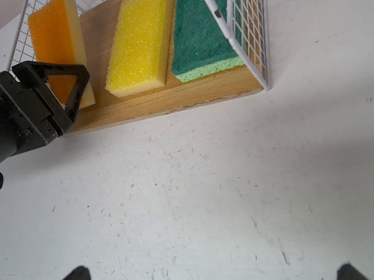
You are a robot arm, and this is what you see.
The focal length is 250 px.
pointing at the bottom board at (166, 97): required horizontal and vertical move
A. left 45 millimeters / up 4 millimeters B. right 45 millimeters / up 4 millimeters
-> A. left 45 millimeters / up 4 millimeters
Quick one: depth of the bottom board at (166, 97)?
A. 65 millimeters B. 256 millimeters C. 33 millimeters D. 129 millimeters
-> B. 256 millimeters
